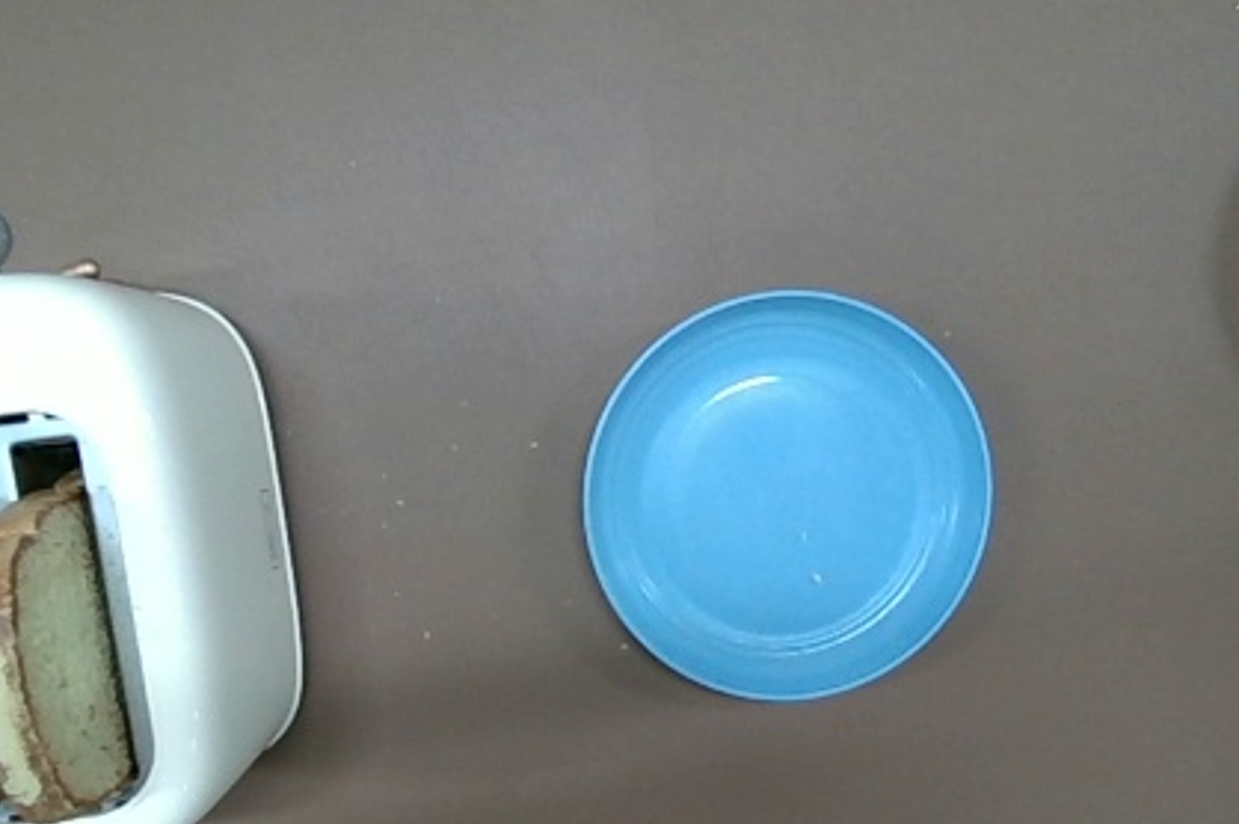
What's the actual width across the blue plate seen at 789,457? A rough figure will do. 8 in
